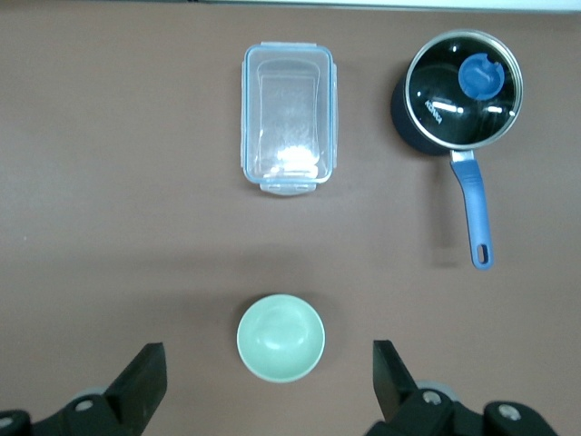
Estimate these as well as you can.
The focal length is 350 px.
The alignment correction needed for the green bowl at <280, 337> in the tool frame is 0.5cm to the left and 18.6cm down.
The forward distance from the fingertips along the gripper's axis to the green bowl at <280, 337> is 40.5cm.
